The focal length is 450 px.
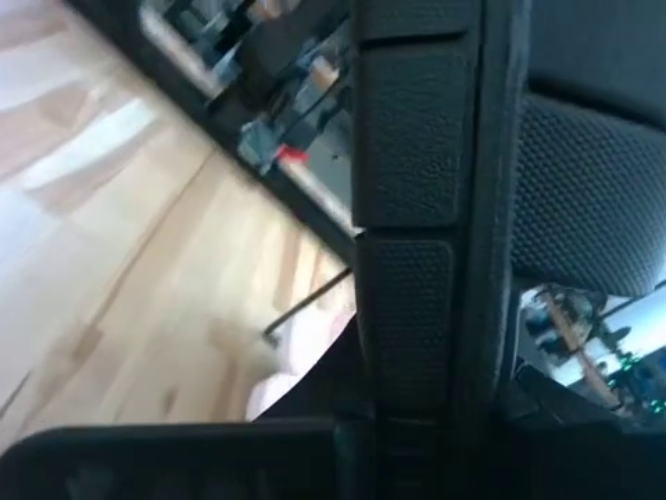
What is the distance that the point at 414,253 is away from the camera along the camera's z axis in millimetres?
59

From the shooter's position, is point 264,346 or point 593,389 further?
point 593,389

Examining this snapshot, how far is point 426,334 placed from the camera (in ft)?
0.20

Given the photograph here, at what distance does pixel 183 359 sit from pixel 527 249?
0.34 meters

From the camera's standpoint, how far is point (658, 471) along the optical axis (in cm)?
3.3

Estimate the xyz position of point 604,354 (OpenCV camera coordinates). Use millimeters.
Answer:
(2077, 803, 3275)

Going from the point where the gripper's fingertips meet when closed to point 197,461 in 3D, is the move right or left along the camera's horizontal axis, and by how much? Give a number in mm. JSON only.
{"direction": "left", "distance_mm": 31}

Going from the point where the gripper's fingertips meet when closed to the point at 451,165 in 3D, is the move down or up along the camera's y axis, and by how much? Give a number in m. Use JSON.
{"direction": "up", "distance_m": 0.029}

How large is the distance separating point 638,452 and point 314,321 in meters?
0.37

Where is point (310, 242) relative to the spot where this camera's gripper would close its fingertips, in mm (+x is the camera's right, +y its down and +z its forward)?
(-52, -29, 549)

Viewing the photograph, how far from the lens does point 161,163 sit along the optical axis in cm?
49.3

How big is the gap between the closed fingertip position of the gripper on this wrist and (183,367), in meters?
0.29

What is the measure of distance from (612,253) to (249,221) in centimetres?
51.7

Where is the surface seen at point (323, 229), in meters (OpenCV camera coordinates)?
(-0.012, -0.030, 0.686)

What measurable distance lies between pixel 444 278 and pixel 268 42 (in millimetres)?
543

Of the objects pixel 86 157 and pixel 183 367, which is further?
pixel 86 157

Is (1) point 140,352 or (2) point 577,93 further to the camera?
(1) point 140,352

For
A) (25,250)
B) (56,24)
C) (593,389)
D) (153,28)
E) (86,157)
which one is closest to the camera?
(25,250)

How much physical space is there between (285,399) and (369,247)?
0.080 feet

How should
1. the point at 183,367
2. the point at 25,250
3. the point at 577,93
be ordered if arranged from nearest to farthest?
the point at 577,93
the point at 25,250
the point at 183,367

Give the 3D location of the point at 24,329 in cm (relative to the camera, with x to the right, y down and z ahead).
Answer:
(-18.3, 4.8, 28.7)

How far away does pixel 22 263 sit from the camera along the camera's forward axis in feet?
1.02

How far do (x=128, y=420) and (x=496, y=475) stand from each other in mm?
293

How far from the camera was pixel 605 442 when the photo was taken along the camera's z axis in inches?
1.52

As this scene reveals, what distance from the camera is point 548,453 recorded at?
0.05 metres

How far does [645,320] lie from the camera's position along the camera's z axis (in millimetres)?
3634

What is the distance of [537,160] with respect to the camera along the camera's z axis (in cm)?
5.8
